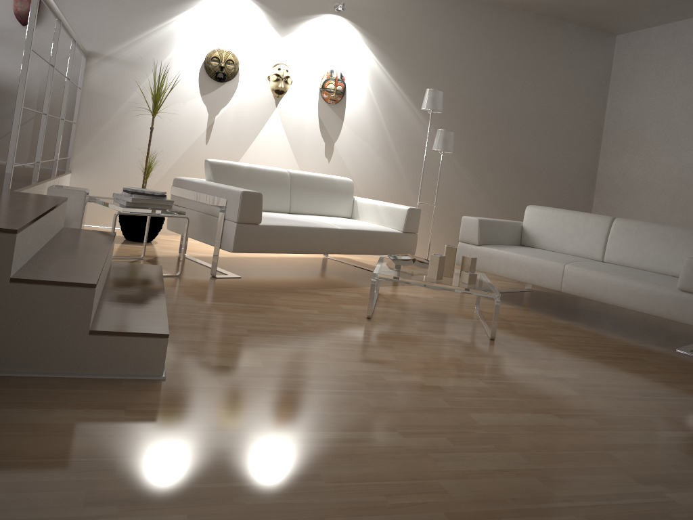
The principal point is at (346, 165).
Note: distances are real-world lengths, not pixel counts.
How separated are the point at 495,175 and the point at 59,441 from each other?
215 inches

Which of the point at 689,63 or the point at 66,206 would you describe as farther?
the point at 689,63

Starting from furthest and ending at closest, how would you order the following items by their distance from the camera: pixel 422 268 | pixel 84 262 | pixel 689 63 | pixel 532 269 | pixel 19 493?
pixel 689 63 → pixel 532 269 → pixel 422 268 → pixel 84 262 → pixel 19 493

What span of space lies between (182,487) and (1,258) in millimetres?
945

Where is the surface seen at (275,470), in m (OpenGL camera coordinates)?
(-0.18, -0.77, -1.50)

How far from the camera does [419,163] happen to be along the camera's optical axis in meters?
6.12

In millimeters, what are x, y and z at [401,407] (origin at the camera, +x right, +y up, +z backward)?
(191, -837, -2049)

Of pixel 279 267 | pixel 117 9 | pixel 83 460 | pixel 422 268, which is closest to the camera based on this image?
pixel 83 460

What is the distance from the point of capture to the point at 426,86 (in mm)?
6111

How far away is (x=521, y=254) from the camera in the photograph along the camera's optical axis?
14.0 feet

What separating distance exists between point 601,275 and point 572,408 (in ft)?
5.70

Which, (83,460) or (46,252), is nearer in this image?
(83,460)

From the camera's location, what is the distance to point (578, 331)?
3728mm

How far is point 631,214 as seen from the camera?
6.27m

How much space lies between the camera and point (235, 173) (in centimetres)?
437

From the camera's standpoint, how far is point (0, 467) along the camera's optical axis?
1342 mm

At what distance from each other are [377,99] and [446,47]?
0.96 meters

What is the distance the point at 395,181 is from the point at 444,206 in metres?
0.62

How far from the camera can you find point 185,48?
5347 millimetres

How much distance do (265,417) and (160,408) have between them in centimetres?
31

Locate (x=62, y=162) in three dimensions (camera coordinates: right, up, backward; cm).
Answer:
(-242, 2, -506)

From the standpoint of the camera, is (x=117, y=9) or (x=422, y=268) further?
(x=117, y=9)

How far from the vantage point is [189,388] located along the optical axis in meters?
1.95
